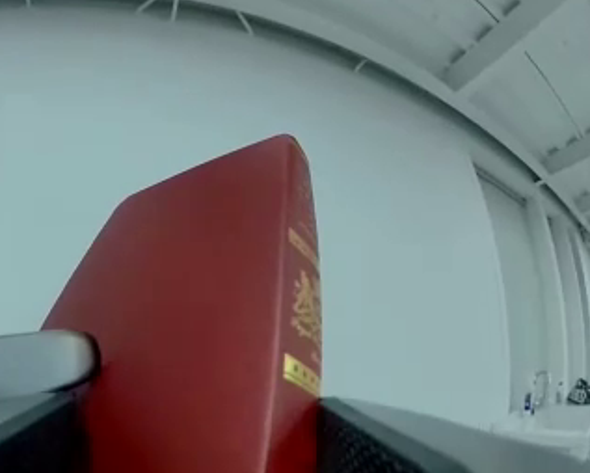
**nearer the camera? pixel (347, 393) or pixel (369, 222)**
pixel (347, 393)

**nearer the camera? pixel (82, 108) or pixel (203, 110)**
pixel (82, 108)

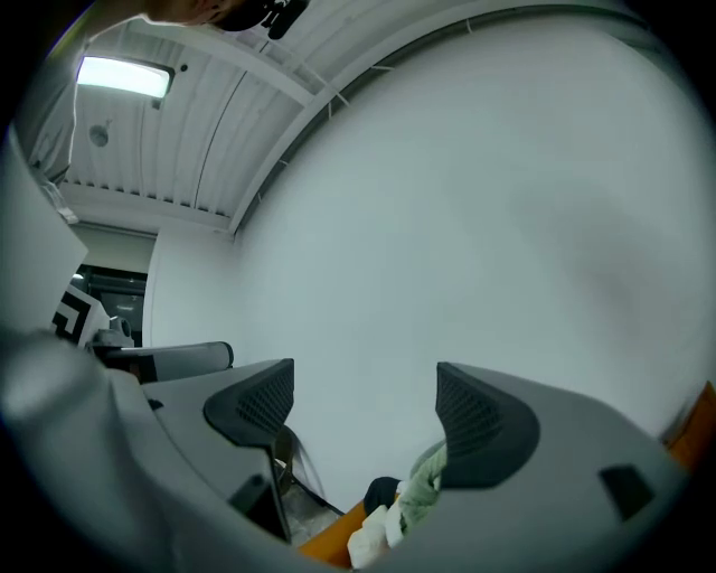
**nearer the camera? pixel (517, 265) or pixel (354, 353)**
pixel (517, 265)

**nearer the camera? pixel (414, 283) or pixel (291, 131)**
pixel (414, 283)

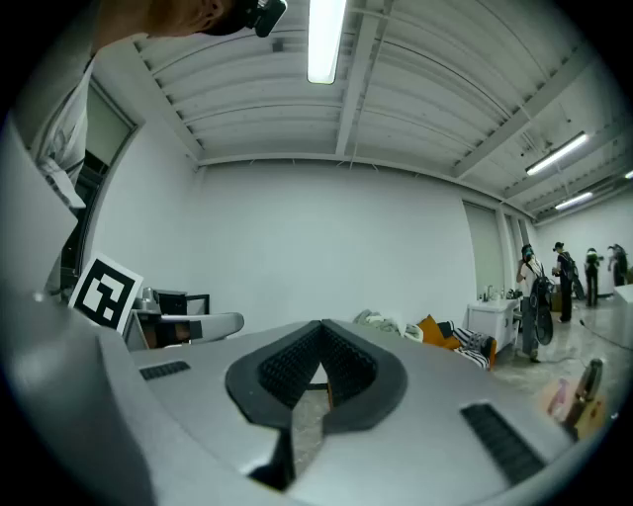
**nearer the camera? pixel (262, 143) or pixel (203, 306)**
pixel (203, 306)

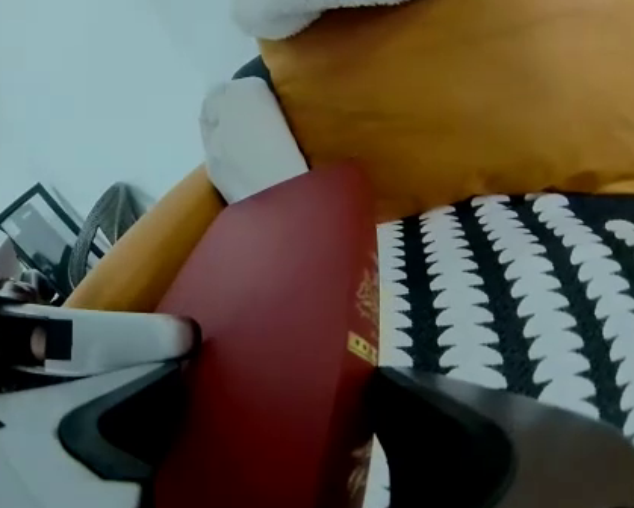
**nearer the camera? pixel (153, 189) or pixel (149, 126)**
pixel (149, 126)

